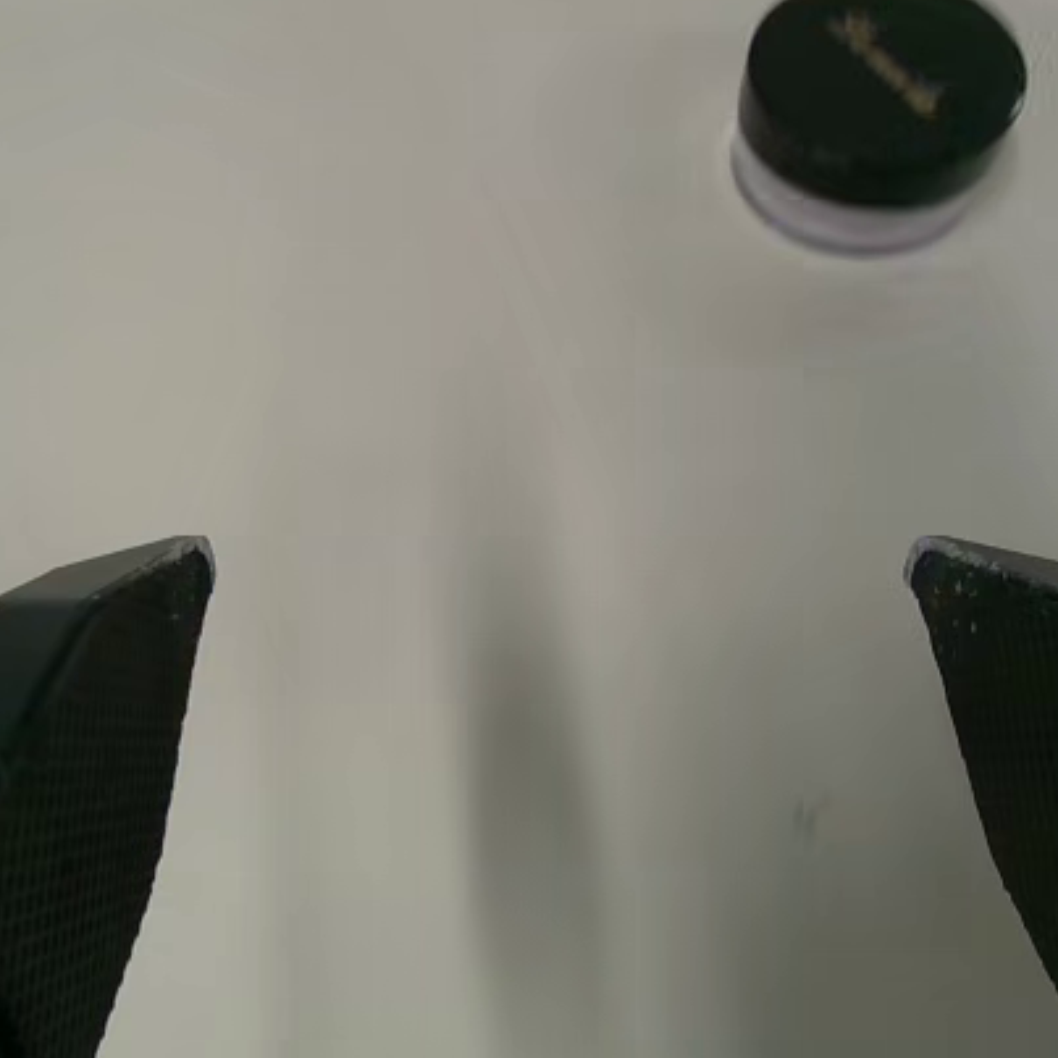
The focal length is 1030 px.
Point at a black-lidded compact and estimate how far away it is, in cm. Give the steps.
Pixel: (883, 85)
Edges: (745, 87), (1002, 138)
Span in pixels = √((1002 - 745)² + (138 - 87)²) = 262 px
Physical span ≈ 4.6 cm
Distance = focal length × physical span / span in pixels = 1030 × 4.6 / 262 = 18.1 cm
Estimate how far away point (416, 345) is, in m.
0.20
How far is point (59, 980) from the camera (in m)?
0.07
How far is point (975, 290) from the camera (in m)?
0.20
